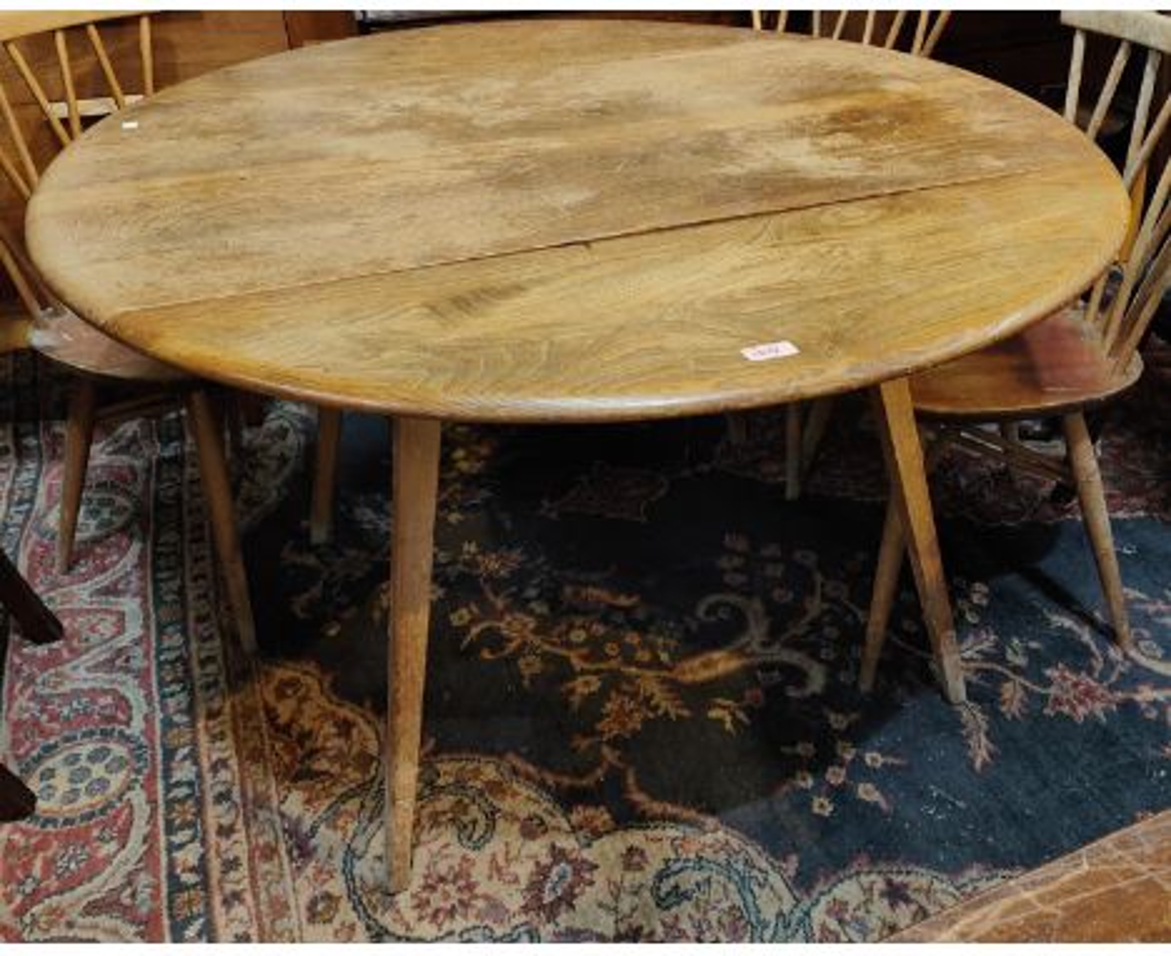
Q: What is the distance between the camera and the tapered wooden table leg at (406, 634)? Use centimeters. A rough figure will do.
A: The camera is 156 centimeters from the tapered wooden table leg at (406, 634).
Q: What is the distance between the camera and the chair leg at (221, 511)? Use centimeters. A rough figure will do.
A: The camera is 192 centimeters from the chair leg at (221, 511).
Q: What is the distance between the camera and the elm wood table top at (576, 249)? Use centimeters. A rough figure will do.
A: The camera is 149 centimeters from the elm wood table top at (576, 249).
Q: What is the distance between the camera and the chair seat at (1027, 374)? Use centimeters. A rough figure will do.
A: The camera is 182 centimeters from the chair seat at (1027, 374).
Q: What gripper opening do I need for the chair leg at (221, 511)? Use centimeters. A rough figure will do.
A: Something like 4 centimeters.
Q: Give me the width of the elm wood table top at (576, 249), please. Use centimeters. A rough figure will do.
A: My estimate is 122 centimeters.
